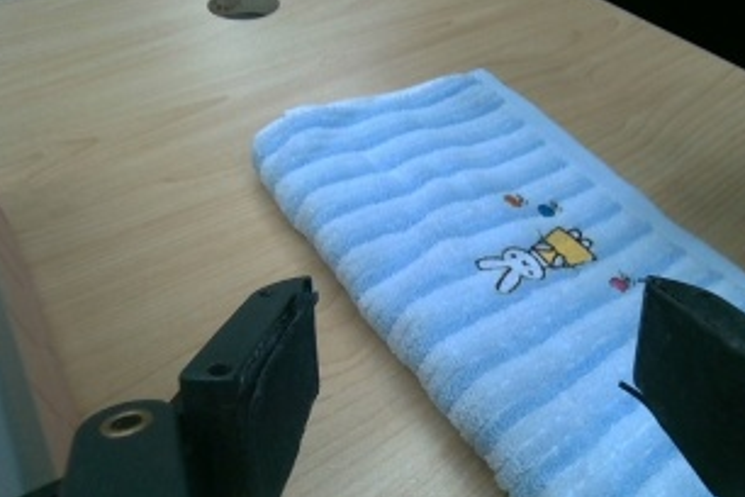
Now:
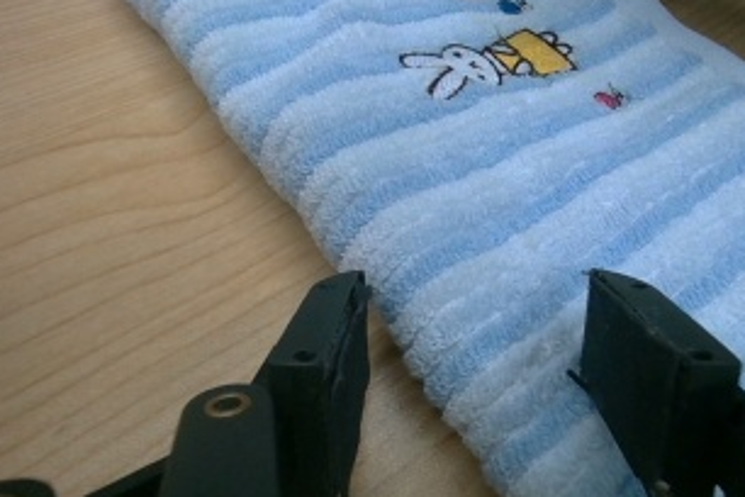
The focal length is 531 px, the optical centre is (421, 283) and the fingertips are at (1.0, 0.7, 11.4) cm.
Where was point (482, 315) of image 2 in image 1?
[545, 449]
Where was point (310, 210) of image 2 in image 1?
[427, 377]
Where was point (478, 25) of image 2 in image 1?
[525, 230]
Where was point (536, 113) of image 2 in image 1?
[570, 300]
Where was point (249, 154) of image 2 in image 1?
[380, 334]
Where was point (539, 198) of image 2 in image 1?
[575, 365]
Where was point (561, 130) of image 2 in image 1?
[587, 312]
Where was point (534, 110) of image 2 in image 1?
[568, 298]
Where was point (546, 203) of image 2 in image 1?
[580, 369]
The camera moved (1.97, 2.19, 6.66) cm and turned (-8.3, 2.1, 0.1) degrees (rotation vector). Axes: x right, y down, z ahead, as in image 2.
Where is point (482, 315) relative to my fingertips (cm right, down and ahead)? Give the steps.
Same point in image 1: (545, 449)
Lens distortion: small
With the camera's turn undone = (545, 449) rotated by (8.3, -2.1, -0.1) degrees = (521, 367)
Disparity in y = 367 - 315 = 52 px
Pixels from centre = 367 - 283 = 84 px
Depth = (focal length * move down - pixels from centre * move ahead) / disparity = (531 * 2.19 - 84 * 6.66) / 52 = (1162.89 - 559.44) / 52 = 603.45 / 52 = 11.6 cm
Right of the camera = (x - centre x) * depth / focal length = (482 - 421) * 11.6 / 531 = 1.3 cm
Down from the camera = (y - centre y) * depth / focal length = (315 - 283) * 11.6 / 531 = 0.7 cm
Offset = (right, down, depth) - fingertips = (1.3, 0.7, 11.6) - (1.0, 0.7, 11.4) = (0.3, 0.0, 0.2) cm
Between the fingers? yes
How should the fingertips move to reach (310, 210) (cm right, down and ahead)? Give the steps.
Same point in image 1: (427, 377)
Lens distortion: small
With the camera's turn undone = (427, 377) rotated by (8.3, -2.1, -0.1) degrees = (408, 299)
Disparity in x = 408 - 310 = 98 px
Pixels from centre = 408 - 421 = -13 px
Depth = (focal length * move right - pixels from centre * move ahead) / disparity = (531 * 1.97 - (-13) * 6.66) / 98 = (1046.07 - (-86.58)) / 98 = 1132.65 / 98 = 11.6 cm
Right of the camera = (x - centre x) * depth / focal length = (310 - 421) * 11.6 / 531 = -2.4 cm
Down from the camera = (y - centre y) * depth / focal length = (210 - 283) * 11.6 / 531 = -1.6 cm
Offset = (right, down, depth) - fingertips = (-2.4, -1.6, 11.6) - (1.0, 0.7, 11.4) = (-3.4, -2.3, 0.2) cm
Between the fingers? no
